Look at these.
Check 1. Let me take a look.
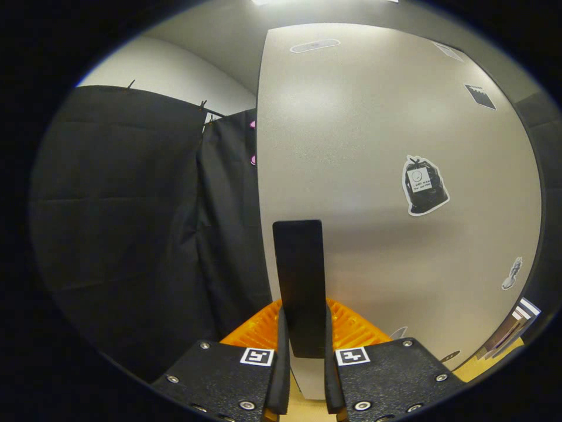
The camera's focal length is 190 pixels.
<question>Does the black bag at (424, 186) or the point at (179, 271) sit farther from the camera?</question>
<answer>the point at (179, 271)</answer>
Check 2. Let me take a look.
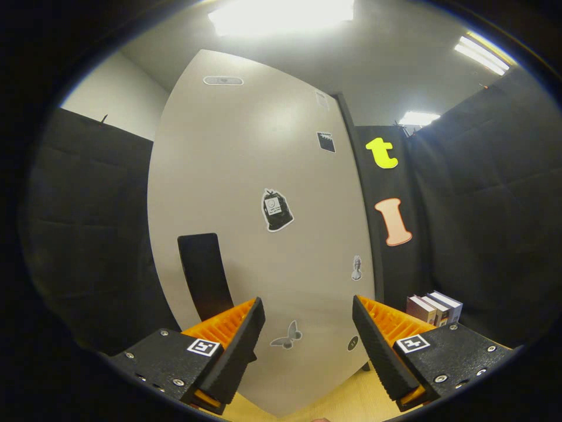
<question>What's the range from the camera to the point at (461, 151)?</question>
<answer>62.4 centimetres</answer>
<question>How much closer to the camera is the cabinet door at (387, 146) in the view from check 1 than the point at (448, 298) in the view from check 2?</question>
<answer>21.9 centimetres</answer>
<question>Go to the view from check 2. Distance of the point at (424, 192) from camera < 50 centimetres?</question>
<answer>no</answer>
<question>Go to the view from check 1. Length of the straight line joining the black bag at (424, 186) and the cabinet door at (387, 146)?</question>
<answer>5.0 centimetres</answer>
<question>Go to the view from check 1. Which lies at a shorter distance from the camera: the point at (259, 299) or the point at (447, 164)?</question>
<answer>the point at (447, 164)</answer>
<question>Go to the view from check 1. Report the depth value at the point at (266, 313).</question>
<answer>11.6 centimetres</answer>
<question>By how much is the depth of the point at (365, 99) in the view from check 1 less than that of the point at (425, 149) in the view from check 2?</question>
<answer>78.4 centimetres</answer>
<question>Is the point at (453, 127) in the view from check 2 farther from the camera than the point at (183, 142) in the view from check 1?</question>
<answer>no</answer>
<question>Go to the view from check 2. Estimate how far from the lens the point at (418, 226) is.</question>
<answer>93.1 centimetres</answer>
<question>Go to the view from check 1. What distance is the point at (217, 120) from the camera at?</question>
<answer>121.8 centimetres</answer>
